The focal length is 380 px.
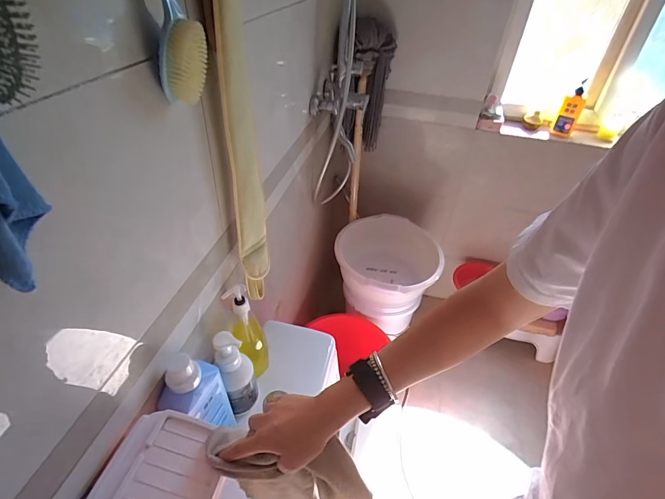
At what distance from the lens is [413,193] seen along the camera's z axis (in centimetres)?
157.3

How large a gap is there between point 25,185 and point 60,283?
1.014 ft

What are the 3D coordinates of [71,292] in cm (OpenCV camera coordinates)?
(-38.1, 6.3, 54.9)

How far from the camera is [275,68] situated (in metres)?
1.121

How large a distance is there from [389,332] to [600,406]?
1.282 m

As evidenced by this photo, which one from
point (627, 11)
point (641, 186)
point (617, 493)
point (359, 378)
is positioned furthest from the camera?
point (627, 11)

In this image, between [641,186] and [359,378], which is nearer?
[641,186]

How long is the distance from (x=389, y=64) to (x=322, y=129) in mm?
347

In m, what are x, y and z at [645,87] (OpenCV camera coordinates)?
(1.140, -0.588, 1.370)

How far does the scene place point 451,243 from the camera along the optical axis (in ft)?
5.378

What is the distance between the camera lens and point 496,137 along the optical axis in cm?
141.8

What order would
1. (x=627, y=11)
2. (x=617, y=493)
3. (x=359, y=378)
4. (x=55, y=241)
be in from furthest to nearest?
1. (x=627, y=11)
2. (x=55, y=241)
3. (x=359, y=378)
4. (x=617, y=493)

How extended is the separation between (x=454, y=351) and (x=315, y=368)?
0.635 meters

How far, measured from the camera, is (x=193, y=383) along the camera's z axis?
0.553 meters

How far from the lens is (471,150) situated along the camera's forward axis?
1.489 m

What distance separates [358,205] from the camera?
155.4cm

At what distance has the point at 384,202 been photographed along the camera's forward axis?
1569mm

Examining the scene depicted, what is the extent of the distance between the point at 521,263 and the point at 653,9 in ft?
4.857

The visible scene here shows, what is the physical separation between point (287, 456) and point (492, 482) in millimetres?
702

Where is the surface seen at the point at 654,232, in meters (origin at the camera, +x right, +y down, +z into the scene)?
(0.185, -0.010, 0.216)

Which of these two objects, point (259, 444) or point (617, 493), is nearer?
point (617, 493)

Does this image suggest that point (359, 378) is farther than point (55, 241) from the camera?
No

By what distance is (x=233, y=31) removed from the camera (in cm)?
91.2
